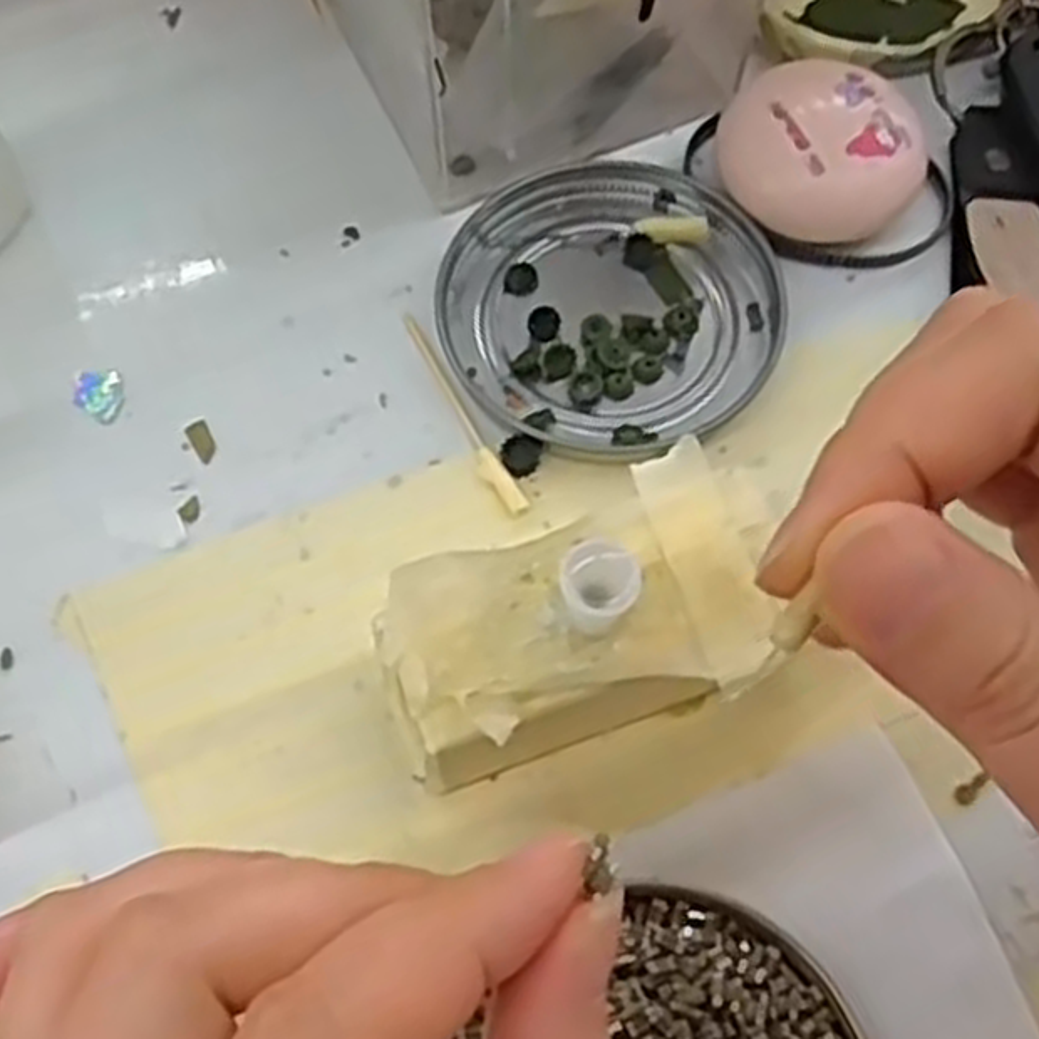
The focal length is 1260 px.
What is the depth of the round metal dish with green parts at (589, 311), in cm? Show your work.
Endpoints: (434, 309), (787, 309)
Physical size ~ 8.4 cm
Size in pixels = 787 - 434 = 353 px
Distance from the camera = focal length * physical size / size in pixels = 1260 * 8.4 / 353 = 30.0 cm
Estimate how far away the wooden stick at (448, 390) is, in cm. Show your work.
Endpoints: (403, 322), (523, 514)
Physical size ~ 5.2 cm
Size in pixels = sqrt((523 - 403)**2 + (514 - 322)**2) = 226 px
Distance from the camera = focal length * physical size / size in pixels = 1260 * 5.2 / 226 = 29.0 cm
